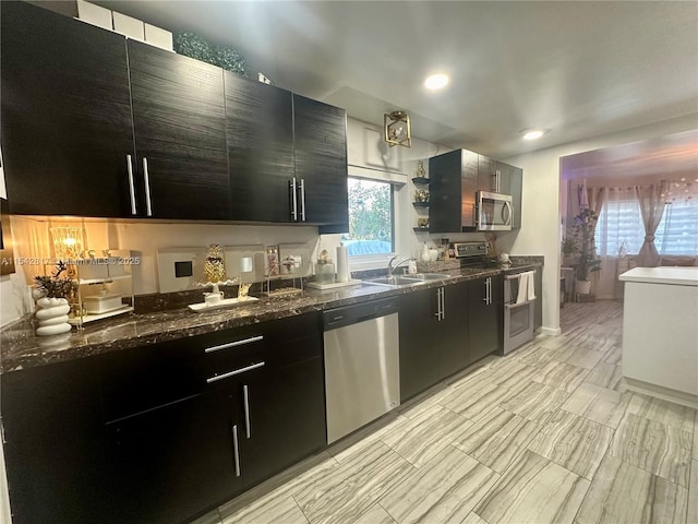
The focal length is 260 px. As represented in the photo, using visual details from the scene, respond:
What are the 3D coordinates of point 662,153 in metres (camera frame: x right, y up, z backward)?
(4.25, 1.47, -3.57)

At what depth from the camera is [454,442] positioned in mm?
1712

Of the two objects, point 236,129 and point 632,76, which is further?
point 632,76

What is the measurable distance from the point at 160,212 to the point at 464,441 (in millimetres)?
2225

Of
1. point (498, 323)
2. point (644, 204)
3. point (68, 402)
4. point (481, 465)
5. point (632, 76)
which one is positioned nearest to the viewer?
point (68, 402)

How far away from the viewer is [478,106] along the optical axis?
7.52 feet

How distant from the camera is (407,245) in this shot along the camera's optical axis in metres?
2.96

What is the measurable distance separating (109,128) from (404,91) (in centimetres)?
185

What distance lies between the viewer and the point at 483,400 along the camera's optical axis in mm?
2146

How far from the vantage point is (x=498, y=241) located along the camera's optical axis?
4031 millimetres

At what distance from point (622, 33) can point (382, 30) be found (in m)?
1.35

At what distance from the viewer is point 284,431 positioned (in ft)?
4.68

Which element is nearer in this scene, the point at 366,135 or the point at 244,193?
the point at 244,193

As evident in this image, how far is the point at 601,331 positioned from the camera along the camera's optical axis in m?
3.65

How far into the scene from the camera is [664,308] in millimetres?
2072

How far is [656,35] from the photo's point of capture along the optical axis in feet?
4.91

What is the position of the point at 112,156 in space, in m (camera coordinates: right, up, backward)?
(-1.05, 0.47, -1.17)

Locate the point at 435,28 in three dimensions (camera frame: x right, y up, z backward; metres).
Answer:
(0.46, 1.25, -1.41)

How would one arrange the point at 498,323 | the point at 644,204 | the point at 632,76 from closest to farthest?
1. the point at 632,76
2. the point at 498,323
3. the point at 644,204

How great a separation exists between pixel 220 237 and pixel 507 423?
2386mm

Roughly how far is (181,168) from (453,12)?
5.12ft

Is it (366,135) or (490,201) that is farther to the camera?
(490,201)

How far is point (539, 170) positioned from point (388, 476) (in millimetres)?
3939
